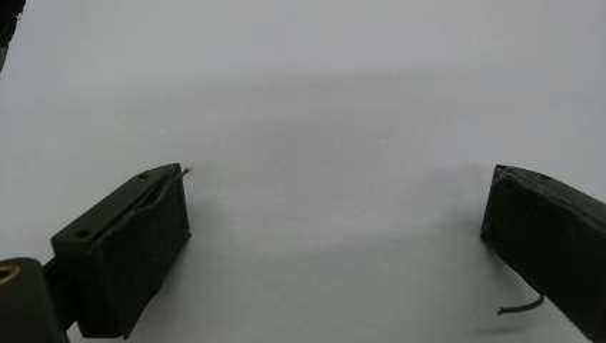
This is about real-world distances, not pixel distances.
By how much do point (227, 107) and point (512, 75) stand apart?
0.488 feet

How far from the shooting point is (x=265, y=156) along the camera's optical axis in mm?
145

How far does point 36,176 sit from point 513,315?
0.21 metres

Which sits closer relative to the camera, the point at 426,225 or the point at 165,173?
the point at 165,173

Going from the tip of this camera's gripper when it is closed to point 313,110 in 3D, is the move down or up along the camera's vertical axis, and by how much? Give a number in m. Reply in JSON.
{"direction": "up", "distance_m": 0.038}

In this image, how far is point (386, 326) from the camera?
116 mm

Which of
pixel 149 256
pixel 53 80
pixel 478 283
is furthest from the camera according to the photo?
pixel 53 80

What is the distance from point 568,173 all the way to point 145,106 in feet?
0.67

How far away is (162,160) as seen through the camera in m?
0.15

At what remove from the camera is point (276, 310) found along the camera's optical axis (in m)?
0.12

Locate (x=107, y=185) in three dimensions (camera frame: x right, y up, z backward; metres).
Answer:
(-0.089, -0.006, -0.141)

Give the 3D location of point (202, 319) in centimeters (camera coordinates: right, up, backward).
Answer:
(-3.9, -5.7, -11.9)

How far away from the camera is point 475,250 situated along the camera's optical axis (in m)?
0.12

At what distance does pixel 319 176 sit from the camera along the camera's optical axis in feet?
0.46

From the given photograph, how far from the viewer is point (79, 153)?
0.482 feet

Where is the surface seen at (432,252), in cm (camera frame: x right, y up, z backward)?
(5.3, -3.3, -12.7)

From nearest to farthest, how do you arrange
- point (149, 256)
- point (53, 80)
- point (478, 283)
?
point (149, 256)
point (478, 283)
point (53, 80)

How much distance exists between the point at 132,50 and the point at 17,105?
6.3 cm

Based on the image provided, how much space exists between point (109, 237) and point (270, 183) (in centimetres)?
7.9

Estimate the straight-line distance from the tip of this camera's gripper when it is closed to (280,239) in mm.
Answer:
33

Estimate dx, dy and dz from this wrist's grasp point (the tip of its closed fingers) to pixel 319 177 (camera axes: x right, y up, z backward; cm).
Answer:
(-0.2, 0.5, -2.7)

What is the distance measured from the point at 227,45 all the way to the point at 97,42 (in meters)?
0.07

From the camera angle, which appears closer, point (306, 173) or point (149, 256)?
point (149, 256)

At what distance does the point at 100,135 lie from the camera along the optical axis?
15.1 centimetres

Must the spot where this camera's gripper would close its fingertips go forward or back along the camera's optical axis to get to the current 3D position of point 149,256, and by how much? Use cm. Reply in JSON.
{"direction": "back", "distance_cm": 3.2}

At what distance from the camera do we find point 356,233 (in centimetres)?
13.0

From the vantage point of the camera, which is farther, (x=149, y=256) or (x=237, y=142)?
(x=237, y=142)
